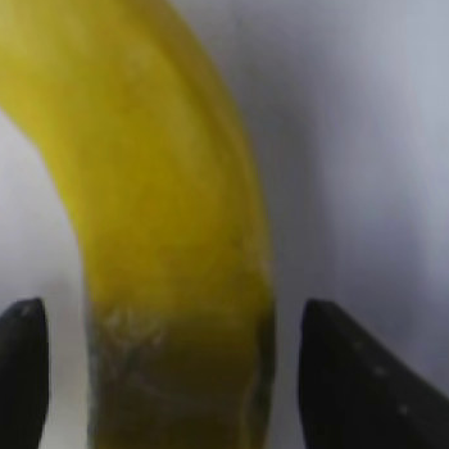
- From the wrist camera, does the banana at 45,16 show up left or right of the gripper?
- Left!
